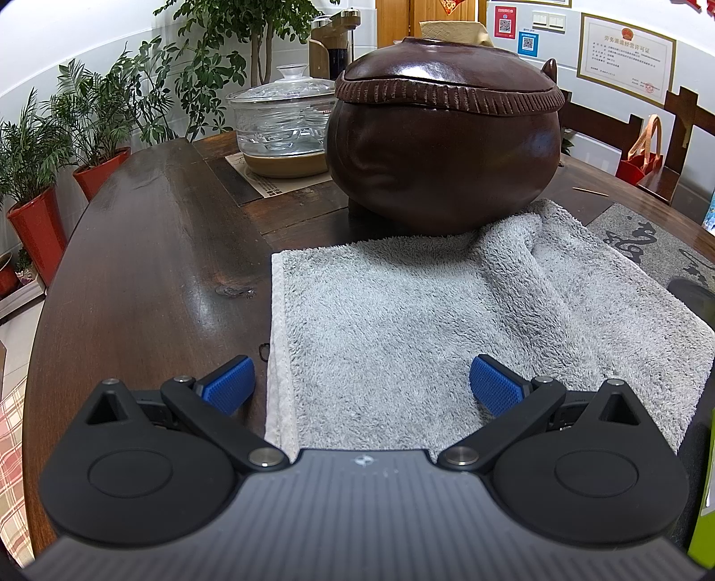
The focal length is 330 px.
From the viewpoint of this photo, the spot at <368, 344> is 163 mm away.
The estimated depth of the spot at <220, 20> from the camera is 1090 mm.
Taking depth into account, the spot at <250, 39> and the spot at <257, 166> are 1440 mm apart.
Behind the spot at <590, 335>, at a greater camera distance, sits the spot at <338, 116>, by 34 mm.
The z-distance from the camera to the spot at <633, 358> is 142 mm.
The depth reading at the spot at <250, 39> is 1251 mm.
